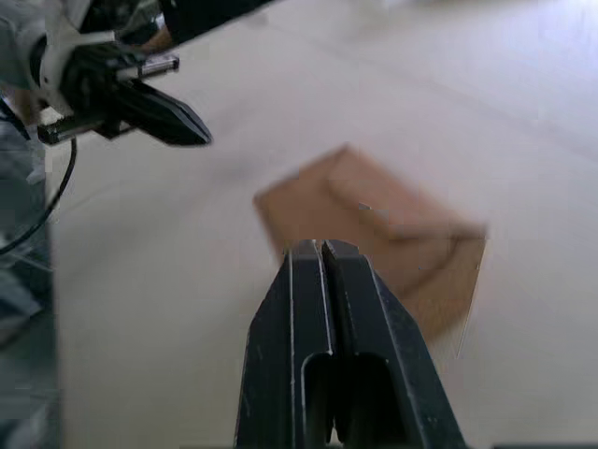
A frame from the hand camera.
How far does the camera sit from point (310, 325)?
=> 2.4 in
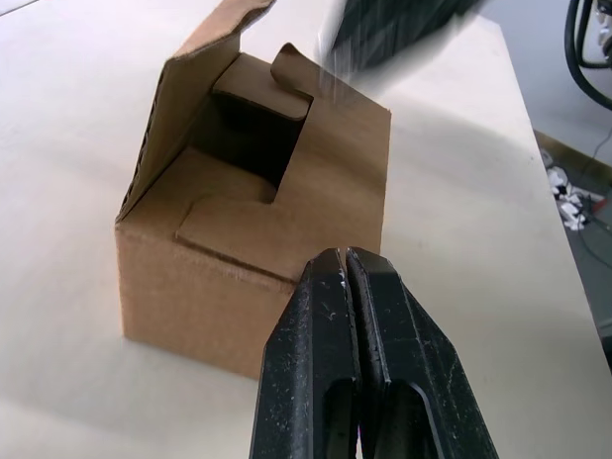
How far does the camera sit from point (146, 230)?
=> 3.7 in
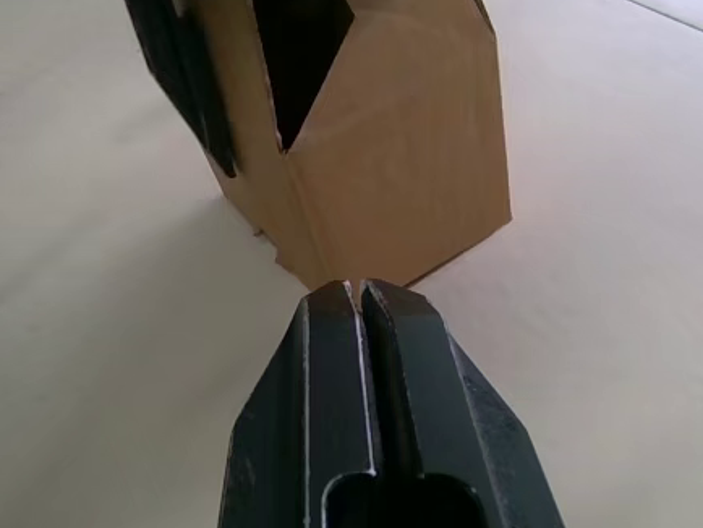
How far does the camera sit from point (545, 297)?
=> 8.0 in
